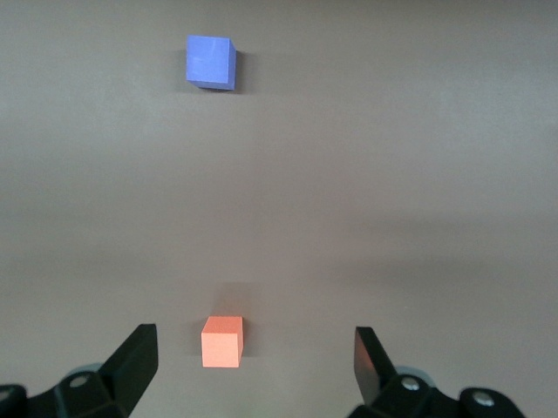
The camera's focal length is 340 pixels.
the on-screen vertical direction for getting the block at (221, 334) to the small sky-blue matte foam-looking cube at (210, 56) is up
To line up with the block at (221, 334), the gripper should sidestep left.
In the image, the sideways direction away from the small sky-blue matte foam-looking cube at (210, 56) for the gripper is right.
